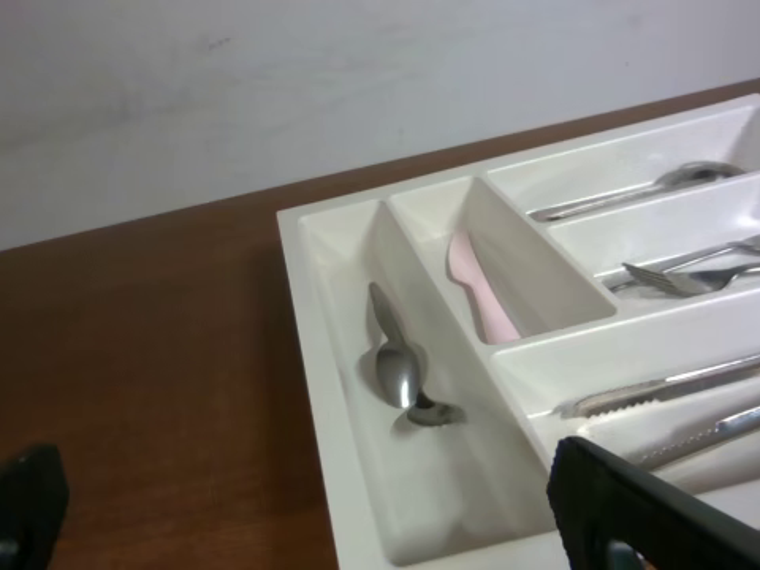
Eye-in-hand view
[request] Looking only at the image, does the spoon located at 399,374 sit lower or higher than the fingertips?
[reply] Higher
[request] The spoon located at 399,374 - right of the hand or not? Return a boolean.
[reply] True
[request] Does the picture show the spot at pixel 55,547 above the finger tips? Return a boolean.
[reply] False
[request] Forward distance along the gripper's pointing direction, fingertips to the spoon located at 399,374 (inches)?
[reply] 7.4 in
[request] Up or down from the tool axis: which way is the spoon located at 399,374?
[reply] Down
